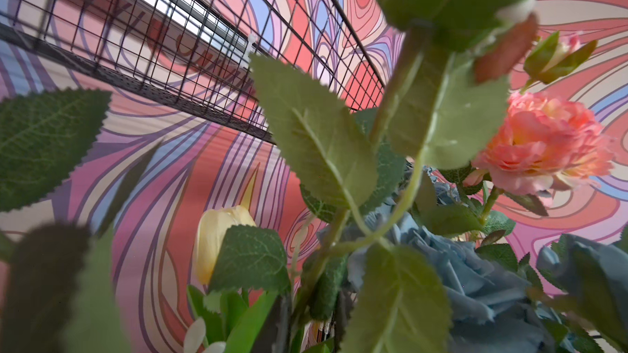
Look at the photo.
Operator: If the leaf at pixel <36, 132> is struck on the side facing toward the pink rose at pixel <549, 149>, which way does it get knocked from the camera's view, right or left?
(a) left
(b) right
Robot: a
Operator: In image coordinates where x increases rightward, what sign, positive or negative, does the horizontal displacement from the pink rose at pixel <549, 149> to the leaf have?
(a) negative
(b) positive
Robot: a
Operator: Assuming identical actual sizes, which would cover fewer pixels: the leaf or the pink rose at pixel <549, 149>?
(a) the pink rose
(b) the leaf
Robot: a
